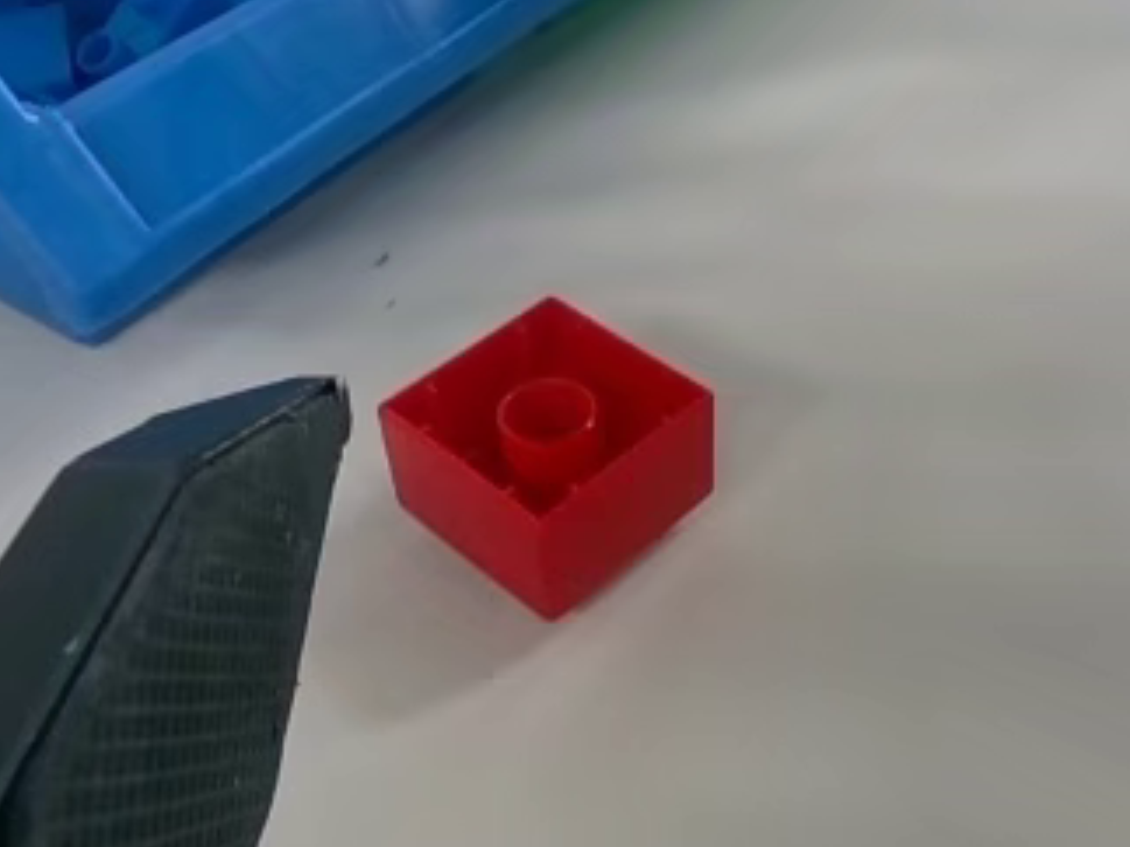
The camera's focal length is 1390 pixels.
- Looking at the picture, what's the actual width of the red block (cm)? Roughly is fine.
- 4 cm wide.
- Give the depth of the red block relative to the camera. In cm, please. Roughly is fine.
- It's 17 cm away.
